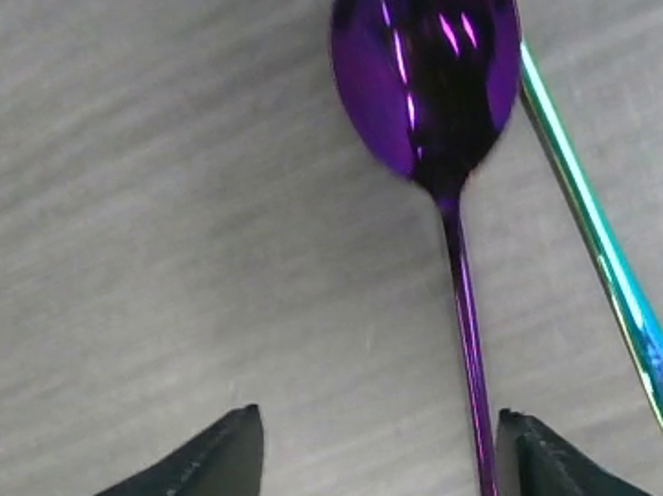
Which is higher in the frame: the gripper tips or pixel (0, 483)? The gripper tips.
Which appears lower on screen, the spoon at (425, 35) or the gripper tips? The gripper tips.
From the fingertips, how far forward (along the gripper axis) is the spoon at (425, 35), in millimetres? 57 millimetres.
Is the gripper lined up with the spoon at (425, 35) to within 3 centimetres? No.
